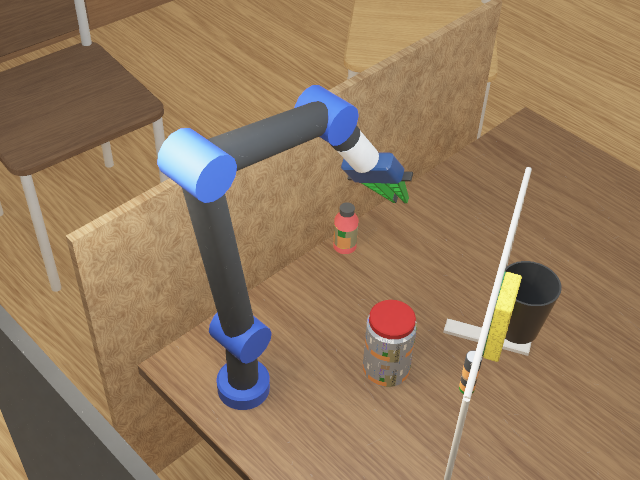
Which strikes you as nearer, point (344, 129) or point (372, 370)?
point (344, 129)

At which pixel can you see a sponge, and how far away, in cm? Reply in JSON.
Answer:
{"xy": [501, 316], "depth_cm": 124.0}

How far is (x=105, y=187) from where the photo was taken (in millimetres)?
2865

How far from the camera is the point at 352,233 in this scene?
1.80 metres

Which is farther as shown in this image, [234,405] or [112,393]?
[112,393]

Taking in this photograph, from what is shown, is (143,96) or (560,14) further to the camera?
(560,14)

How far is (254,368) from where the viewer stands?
153.5 centimetres

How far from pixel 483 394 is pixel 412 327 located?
0.20 metres

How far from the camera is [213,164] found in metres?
1.14

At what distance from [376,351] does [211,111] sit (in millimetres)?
1788

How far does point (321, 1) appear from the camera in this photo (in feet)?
12.06

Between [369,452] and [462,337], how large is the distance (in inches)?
12.04

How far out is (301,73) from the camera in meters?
3.32

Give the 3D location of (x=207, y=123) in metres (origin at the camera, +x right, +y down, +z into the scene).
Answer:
(-0.385, -0.398, 3.104)

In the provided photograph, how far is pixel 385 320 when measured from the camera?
152.9 centimetres

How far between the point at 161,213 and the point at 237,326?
0.33m

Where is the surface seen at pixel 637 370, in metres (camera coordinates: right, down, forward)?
(0.578, 0.238, 1.653)

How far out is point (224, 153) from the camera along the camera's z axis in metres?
1.15

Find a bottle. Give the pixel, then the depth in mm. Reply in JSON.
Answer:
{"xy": [345, 229], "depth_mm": 1791}
